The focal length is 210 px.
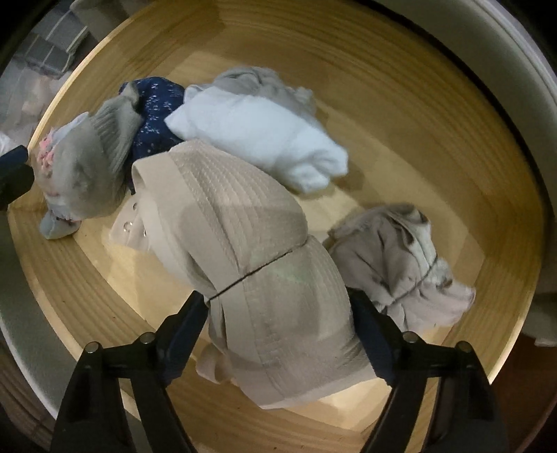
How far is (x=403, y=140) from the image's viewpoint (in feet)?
0.598

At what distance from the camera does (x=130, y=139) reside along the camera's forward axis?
0.418 feet

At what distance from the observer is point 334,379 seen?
0.311 feet

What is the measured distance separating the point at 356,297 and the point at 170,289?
0.156 m

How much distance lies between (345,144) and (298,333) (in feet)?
0.554

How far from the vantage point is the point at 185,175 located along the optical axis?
0.282 ft

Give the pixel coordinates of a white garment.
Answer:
[264,139]

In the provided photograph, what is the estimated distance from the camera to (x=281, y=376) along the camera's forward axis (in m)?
0.093

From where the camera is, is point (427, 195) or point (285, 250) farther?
point (427, 195)

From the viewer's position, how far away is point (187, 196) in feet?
0.279

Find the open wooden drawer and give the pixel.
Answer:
[400, 146]

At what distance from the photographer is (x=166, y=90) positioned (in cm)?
13.6

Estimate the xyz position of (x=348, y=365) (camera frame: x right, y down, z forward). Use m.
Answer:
(0.037, 0.070, 0.095)

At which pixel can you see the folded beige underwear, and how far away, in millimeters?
(250, 251), 90 millimeters

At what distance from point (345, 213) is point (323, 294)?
10.8 centimetres

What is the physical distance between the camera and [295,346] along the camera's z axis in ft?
0.304

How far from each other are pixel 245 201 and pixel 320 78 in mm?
183

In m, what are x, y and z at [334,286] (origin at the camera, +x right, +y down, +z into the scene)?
(0.027, 0.025, 0.099)

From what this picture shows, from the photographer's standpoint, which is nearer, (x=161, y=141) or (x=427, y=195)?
(x=161, y=141)
